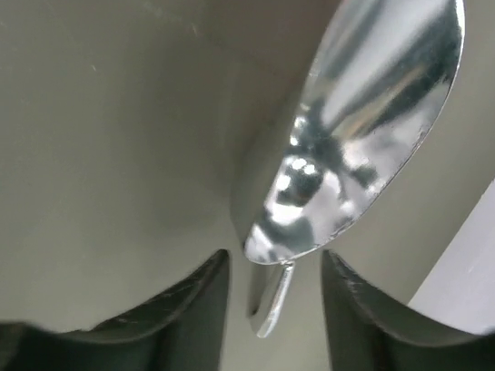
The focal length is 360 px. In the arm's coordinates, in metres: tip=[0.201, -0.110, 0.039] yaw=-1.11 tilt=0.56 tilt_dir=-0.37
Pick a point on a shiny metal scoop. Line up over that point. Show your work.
Shiny metal scoop: at (371, 99)
Where the gripper would land: (264, 243)
Error right in the image ≈ 0.051 m
Error up in the image ≈ 0.058 m
Image right, in the arm's axes = (cos(yaw), sin(yaw)) = (cos(-1.11), sin(-1.11)) = (0.445, -0.896)
Image up, in the arm's axes = (-sin(yaw), cos(yaw)) = (0.896, 0.445)
Move = error right × image right + error up × image up = 0.051 × (0.445, -0.896) + 0.058 × (0.896, 0.445) = (0.075, -0.020) m
Target = tip + move = (0.201, -0.110) + (0.075, -0.020) = (0.276, -0.130) m
Length of the move = √(0.075² + (-0.020)²) = 0.078 m
Lined up already (within 0.02 m)? 0.078 ≥ 0.02, so no
